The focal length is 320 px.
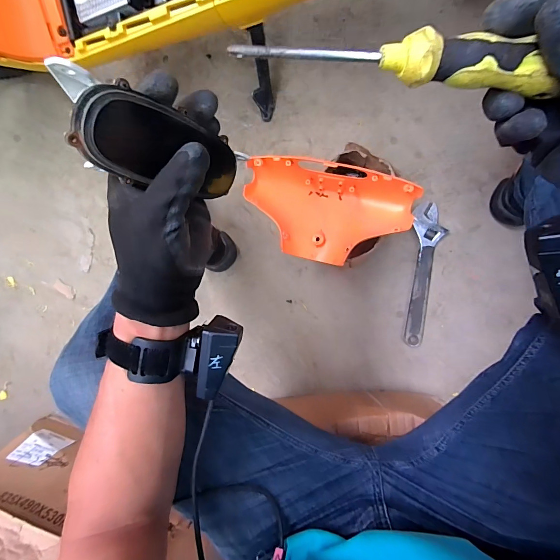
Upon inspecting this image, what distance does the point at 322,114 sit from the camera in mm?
701

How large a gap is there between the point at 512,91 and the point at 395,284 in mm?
540

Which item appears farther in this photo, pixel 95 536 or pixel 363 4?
pixel 363 4

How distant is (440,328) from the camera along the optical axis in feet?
2.305

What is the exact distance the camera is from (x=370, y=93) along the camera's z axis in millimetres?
677

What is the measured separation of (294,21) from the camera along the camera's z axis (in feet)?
2.258

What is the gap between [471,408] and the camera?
1.222 feet

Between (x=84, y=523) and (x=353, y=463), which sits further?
(x=353, y=463)

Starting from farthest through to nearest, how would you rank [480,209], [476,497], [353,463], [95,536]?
[480,209]
[353,463]
[476,497]
[95,536]

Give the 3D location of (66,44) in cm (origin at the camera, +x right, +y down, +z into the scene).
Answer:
(-36.1, -39.7, 54.2)

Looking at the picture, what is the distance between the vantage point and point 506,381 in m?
0.343

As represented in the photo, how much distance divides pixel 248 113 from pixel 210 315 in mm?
475

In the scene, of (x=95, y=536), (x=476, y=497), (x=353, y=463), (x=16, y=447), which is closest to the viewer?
(x=95, y=536)

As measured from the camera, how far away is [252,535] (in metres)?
0.352

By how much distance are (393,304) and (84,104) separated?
657 millimetres

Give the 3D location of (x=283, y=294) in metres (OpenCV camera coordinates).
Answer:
(0.008, 0.033, 0.745)

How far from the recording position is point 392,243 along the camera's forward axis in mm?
695

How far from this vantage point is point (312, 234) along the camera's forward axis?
0.619 metres

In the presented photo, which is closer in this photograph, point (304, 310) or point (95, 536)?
point (95, 536)

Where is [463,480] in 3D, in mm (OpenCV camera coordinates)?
(200, 220, 352)

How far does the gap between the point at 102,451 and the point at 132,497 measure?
1.80 inches

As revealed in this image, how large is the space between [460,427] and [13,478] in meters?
0.890
